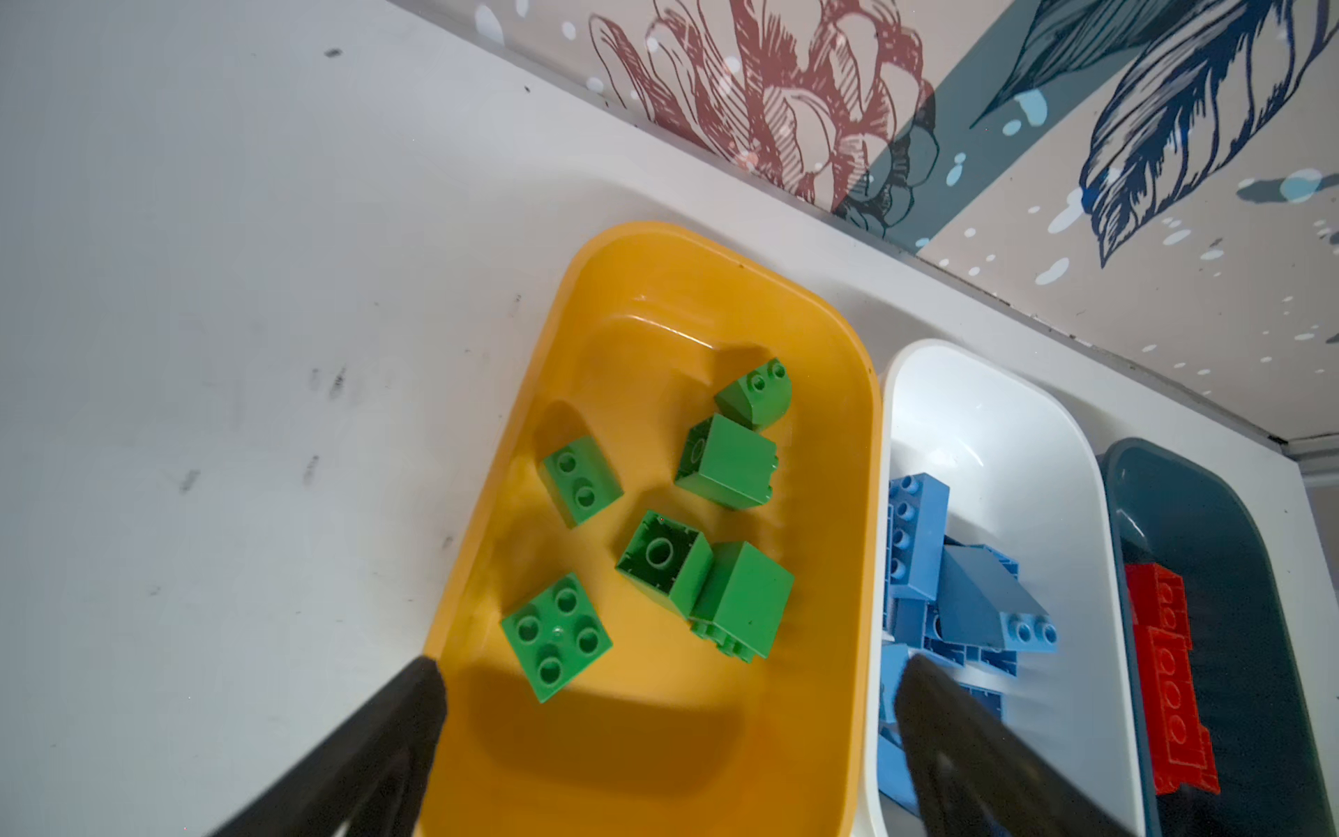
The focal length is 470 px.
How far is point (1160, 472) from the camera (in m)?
0.329
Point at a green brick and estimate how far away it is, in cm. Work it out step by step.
Pixel: (555, 632)
Edge pixels: (531, 600), (581, 671)
Apparent size = √((581 − 531)² + (671 − 600)²) = 87 px
Physical size ≈ 3.1 cm
Distance = focal length × physical size / apparent size = 470 × 3.1 / 87 = 16.7 cm
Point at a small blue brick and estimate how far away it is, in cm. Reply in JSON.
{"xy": [918, 495], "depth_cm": 27.2}
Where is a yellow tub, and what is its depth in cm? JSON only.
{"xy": [681, 742], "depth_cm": 21.9}
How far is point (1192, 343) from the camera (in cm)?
45.5
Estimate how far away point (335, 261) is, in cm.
22.8
